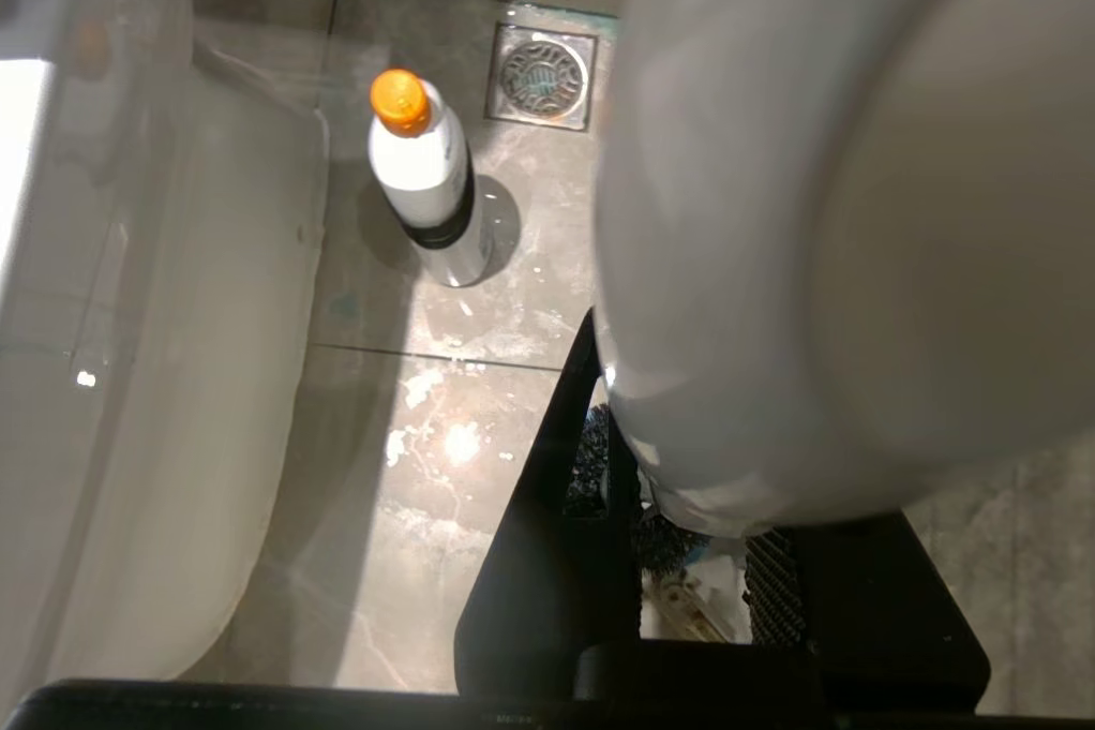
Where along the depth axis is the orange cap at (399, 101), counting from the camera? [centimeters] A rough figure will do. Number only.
38
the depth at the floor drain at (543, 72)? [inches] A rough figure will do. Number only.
27
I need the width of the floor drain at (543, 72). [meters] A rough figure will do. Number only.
0.10
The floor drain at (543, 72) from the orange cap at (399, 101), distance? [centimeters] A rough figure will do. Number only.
33
